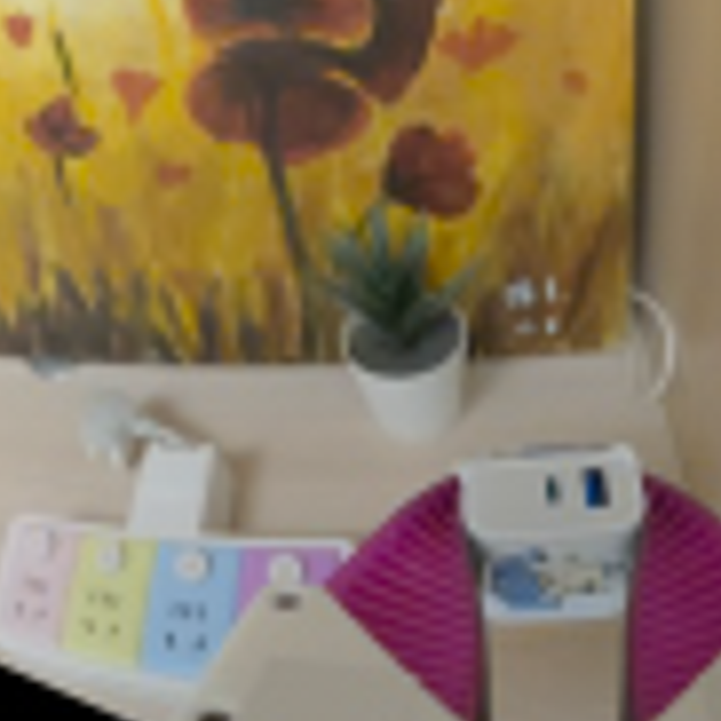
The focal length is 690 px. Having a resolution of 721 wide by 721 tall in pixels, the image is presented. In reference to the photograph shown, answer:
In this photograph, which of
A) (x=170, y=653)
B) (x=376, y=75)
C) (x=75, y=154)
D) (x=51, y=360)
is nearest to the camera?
(x=170, y=653)

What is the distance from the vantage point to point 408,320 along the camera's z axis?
31.4 centimetres

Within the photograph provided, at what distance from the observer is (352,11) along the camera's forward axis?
274 millimetres

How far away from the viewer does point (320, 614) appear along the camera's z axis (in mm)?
109

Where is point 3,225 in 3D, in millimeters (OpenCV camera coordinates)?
(-221, -65, 373)

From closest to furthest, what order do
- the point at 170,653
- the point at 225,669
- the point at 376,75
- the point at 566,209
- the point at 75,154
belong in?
the point at 225,669, the point at 170,653, the point at 376,75, the point at 566,209, the point at 75,154

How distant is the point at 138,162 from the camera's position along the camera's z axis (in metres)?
0.33

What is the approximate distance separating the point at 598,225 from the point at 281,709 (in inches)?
11.35

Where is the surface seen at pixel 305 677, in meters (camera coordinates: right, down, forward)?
(-0.011, 0.046, 0.093)

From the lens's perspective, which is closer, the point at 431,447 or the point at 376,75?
the point at 376,75

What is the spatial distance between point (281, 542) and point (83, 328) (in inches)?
7.99

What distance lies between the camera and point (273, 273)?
35.9 centimetres

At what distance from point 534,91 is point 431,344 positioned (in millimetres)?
127

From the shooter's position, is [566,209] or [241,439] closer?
[566,209]

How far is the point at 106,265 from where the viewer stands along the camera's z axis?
37.5cm

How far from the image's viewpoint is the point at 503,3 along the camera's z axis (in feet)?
0.86

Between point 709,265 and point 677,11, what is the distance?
0.348 ft

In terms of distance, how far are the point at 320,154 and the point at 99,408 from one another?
0.18m

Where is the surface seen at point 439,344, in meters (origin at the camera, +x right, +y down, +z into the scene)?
(0.037, -0.007, 0.326)

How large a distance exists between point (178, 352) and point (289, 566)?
169mm

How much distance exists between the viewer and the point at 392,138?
0.31 meters

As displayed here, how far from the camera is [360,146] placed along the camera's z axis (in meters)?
0.31

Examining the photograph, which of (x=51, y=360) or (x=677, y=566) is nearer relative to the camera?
(x=677, y=566)
